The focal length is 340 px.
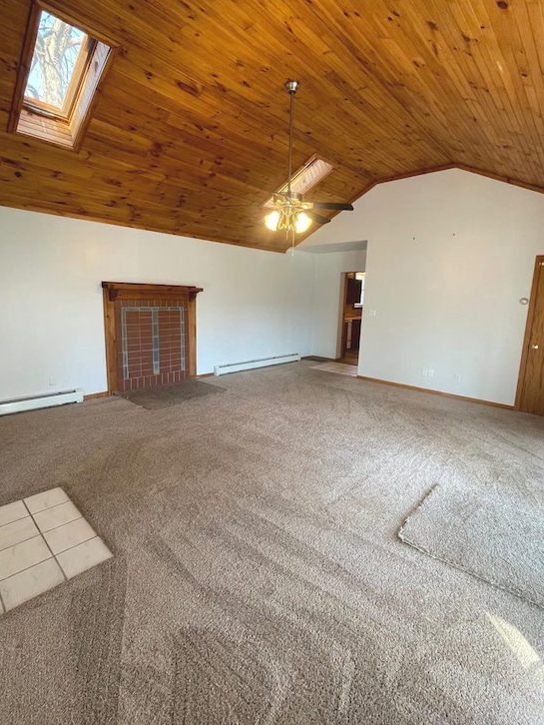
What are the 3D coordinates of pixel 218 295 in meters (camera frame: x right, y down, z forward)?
(-0.98, -1.25, 6.25)

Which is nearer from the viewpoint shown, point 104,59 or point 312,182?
point 104,59

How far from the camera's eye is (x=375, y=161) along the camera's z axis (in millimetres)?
4940

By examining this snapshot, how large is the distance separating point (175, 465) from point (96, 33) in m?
3.40

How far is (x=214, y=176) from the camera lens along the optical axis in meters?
4.46

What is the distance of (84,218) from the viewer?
4480 mm

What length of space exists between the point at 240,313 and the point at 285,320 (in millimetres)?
1371

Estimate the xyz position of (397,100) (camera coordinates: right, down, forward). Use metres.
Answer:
(1.20, -2.51, 3.23)

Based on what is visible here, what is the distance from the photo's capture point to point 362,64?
108 inches

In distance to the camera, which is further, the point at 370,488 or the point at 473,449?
the point at 473,449

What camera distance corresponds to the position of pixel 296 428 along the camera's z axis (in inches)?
156

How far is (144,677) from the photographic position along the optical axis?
1374mm

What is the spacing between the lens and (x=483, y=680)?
1.41 m

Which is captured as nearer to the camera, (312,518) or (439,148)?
(312,518)

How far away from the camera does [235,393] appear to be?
17.3 ft

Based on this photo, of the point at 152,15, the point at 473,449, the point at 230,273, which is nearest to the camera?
the point at 152,15

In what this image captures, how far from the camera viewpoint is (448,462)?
326 centimetres

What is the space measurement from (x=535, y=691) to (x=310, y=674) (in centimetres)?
87

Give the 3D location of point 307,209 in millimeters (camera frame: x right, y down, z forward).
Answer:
(351, -1505, 3324)

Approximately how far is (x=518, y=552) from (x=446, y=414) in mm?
2658

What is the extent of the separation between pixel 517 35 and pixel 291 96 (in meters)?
2.02

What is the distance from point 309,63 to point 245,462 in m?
3.48

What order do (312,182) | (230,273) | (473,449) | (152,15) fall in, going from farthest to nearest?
(230,273)
(312,182)
(473,449)
(152,15)
